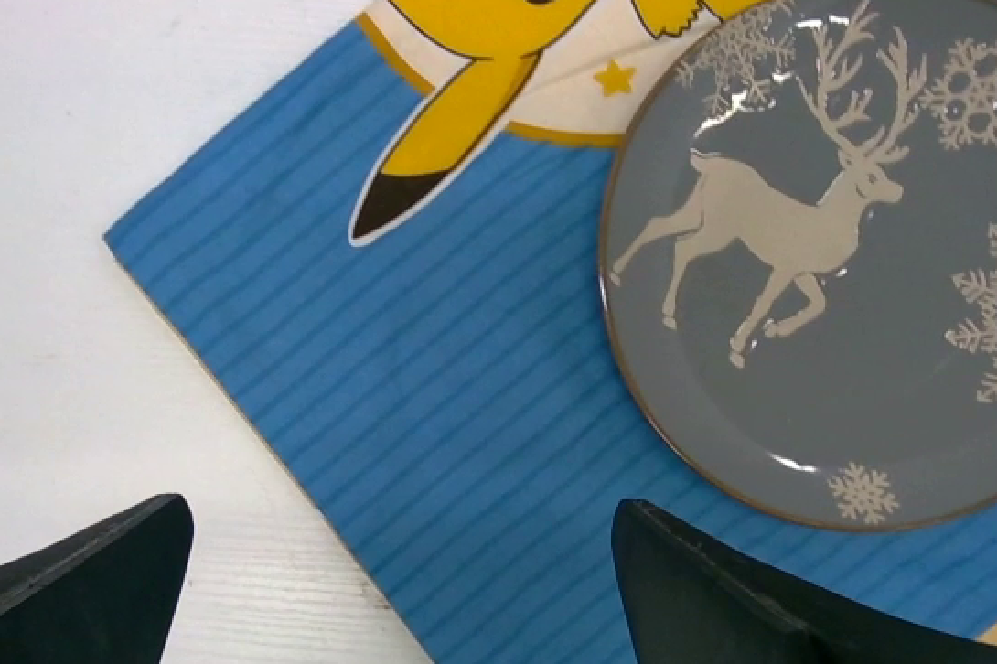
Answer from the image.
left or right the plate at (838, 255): right
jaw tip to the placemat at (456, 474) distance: 148 mm
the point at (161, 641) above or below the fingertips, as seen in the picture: below
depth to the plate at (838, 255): 286 mm
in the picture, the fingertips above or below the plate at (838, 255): below
